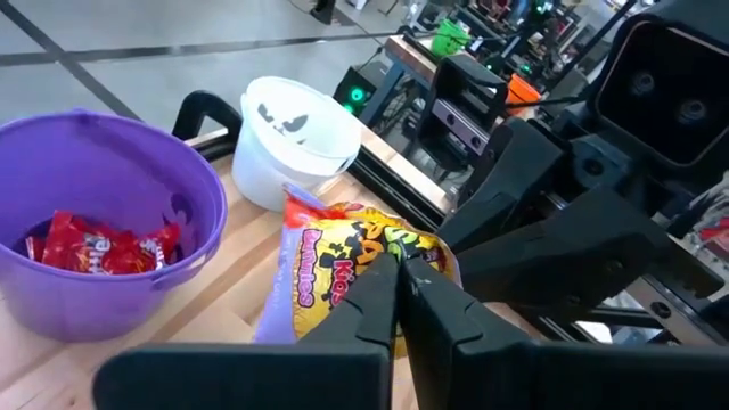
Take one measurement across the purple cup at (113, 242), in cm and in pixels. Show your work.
Physical span ≈ 16.7 cm
Edge pixels: (113, 116), (113, 336)
Span in the image = 336 - 116 = 220 px
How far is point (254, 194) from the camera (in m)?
0.454
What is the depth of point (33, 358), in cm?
25.3
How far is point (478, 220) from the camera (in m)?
0.133
